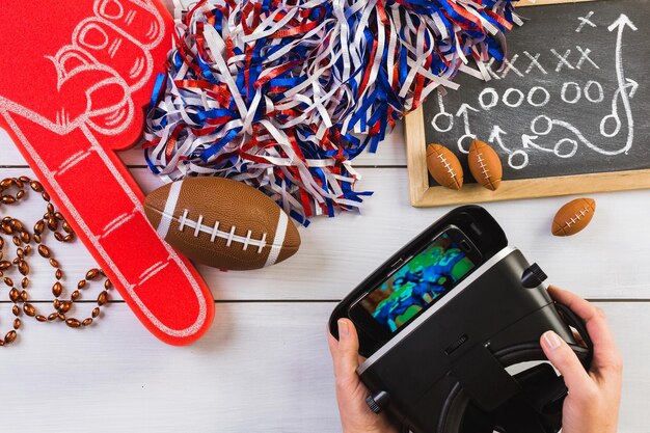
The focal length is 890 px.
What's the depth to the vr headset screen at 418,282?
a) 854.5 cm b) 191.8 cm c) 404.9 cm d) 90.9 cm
d)
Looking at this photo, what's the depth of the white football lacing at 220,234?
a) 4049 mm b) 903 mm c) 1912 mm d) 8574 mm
b)
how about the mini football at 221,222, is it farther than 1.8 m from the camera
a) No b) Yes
a)
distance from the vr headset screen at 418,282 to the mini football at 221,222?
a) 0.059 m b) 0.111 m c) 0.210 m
c)
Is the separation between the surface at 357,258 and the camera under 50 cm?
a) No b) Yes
a)
